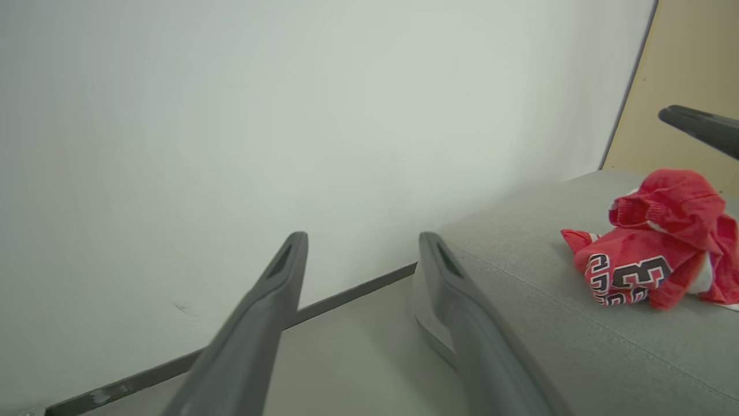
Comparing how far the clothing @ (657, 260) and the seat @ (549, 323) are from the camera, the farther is the seat.
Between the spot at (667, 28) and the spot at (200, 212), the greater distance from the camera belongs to the spot at (667, 28).
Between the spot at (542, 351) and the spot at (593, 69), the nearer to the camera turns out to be the spot at (542, 351).
